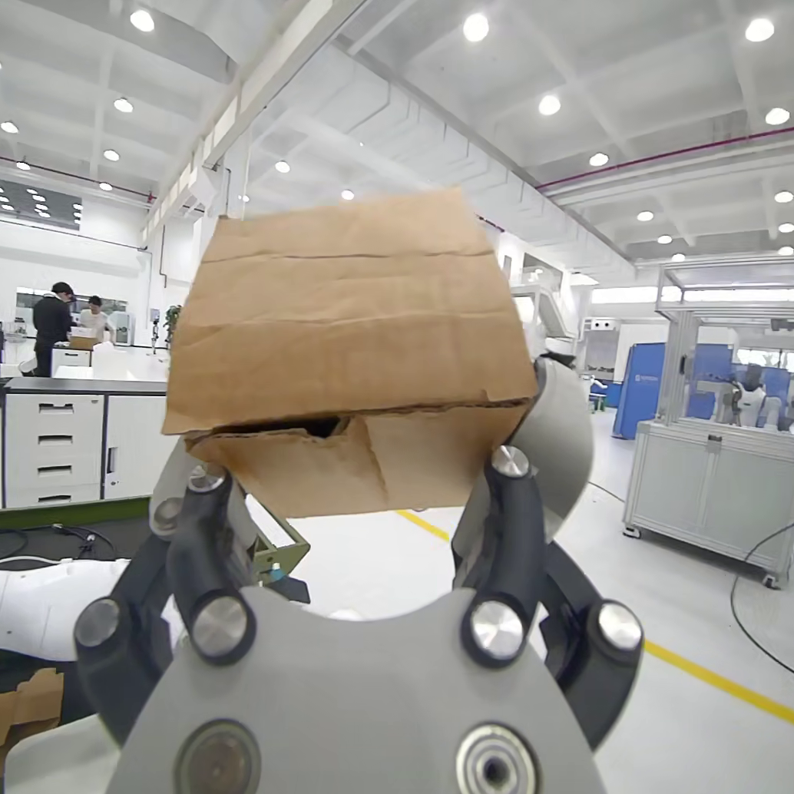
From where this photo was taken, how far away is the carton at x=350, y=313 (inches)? ~3.4 inches.
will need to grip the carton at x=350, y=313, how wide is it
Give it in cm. ~8.1 centimetres.
